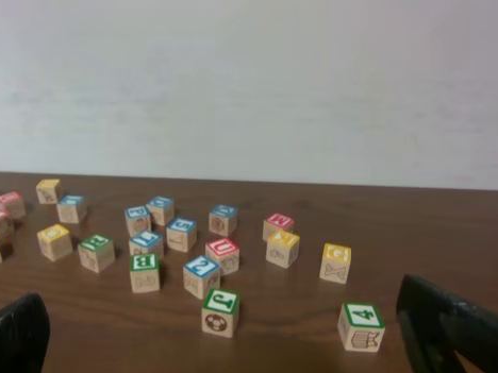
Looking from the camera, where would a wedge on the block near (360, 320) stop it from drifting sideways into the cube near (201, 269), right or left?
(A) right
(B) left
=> (B) left
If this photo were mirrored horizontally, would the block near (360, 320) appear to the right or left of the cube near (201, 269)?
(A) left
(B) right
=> (A) left
